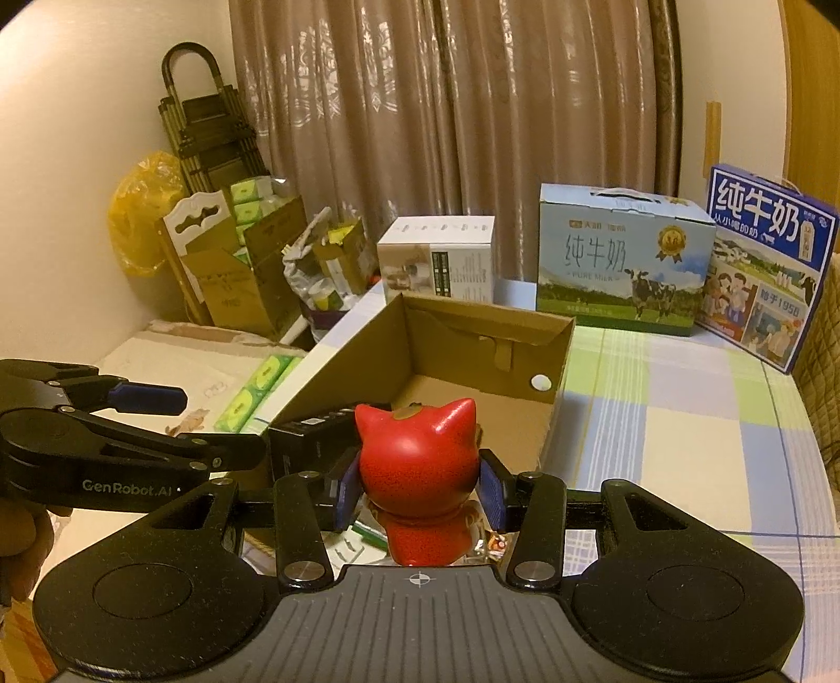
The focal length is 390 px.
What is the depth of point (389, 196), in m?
1.563
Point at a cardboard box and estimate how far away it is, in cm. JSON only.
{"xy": [622, 257], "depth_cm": 49.8}
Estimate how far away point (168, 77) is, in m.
1.092
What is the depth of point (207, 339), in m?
1.223
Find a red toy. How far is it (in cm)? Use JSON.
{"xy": [418, 461], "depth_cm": 11.3}
